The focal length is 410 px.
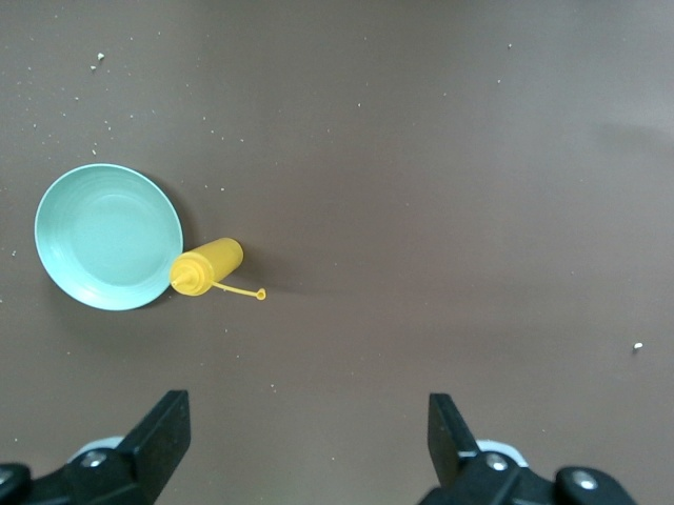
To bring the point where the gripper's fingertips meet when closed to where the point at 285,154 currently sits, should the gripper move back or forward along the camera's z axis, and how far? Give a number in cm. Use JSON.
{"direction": "forward", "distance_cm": 38.4}

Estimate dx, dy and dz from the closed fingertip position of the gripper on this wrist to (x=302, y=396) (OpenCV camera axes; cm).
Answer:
(-4.5, 15.3, 44.5)

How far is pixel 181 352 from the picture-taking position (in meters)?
0.596

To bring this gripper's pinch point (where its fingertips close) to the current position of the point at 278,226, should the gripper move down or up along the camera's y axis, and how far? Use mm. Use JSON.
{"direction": "up", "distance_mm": 98}

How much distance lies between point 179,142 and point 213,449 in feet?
1.507

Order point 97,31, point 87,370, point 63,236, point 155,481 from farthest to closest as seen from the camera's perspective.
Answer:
point 87,370 > point 63,236 > point 97,31 > point 155,481

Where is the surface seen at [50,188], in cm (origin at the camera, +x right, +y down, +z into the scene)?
(-37.8, -8.6, 52.6)

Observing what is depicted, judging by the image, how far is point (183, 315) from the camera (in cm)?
58.6

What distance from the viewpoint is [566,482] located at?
0.312 ft

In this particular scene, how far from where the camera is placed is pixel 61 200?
1.774ft

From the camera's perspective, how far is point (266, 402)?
61.0 centimetres

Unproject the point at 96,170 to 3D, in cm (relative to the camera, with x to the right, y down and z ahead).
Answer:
(-31.9, -11.0, 53.0)

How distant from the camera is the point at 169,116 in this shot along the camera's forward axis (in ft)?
1.767

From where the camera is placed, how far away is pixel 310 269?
57.5 centimetres

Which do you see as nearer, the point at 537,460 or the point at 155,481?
the point at 155,481

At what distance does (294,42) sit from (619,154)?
18.18 inches

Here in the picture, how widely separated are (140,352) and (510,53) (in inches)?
26.05

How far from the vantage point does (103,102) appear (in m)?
0.535

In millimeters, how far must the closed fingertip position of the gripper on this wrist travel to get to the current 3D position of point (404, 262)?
425

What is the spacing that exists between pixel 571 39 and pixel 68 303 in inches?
30.65

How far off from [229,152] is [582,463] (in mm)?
709

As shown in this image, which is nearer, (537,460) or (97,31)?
(97,31)

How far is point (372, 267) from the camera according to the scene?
1.886 ft

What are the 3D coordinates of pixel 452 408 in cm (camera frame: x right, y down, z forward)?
(3.6, 5.0, 13.1)

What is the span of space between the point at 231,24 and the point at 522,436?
0.721 metres

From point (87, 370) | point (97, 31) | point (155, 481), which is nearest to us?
point (155, 481)
